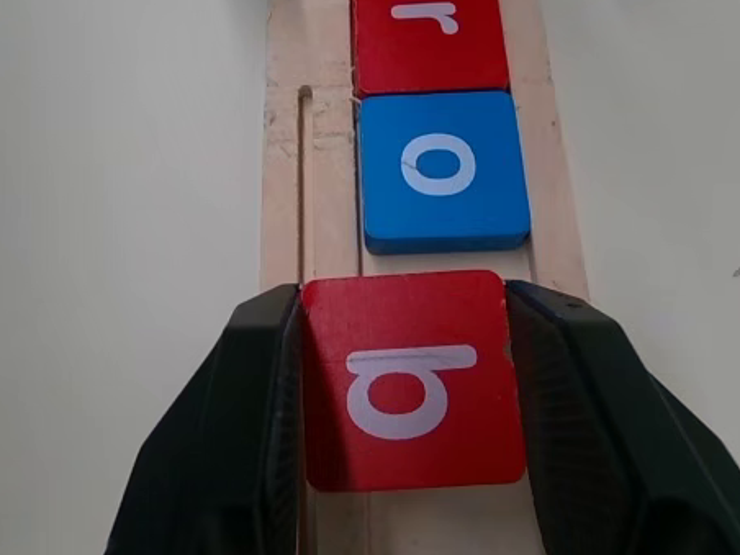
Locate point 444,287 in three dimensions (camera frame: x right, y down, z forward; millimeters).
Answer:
(11, 1, 96)

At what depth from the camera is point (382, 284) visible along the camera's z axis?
9.7 centimetres

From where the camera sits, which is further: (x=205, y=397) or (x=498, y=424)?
(x=498, y=424)

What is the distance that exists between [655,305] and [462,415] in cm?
5.6

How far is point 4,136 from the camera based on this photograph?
0.461 ft

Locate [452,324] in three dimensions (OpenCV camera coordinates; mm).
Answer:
(12, 7, 95)

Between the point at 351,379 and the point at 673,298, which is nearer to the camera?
the point at 351,379

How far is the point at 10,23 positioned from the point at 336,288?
0.117 m

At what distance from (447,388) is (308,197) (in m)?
0.052

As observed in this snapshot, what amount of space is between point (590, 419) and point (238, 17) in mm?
122

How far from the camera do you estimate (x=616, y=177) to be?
134 millimetres

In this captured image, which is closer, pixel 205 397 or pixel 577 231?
pixel 205 397

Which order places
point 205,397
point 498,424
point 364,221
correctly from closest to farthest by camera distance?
point 205,397
point 498,424
point 364,221

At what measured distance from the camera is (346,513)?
110mm

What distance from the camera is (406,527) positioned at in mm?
110

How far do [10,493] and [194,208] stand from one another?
0.065m

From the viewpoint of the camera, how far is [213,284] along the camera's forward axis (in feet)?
0.424

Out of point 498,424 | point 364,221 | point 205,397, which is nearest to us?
point 205,397

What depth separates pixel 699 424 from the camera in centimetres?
6.7

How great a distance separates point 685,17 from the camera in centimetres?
14.5

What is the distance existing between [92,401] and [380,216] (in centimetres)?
6.6

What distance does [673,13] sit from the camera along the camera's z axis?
145mm

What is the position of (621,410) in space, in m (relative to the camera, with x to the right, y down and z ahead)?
(0.025, 0.013, 0.067)
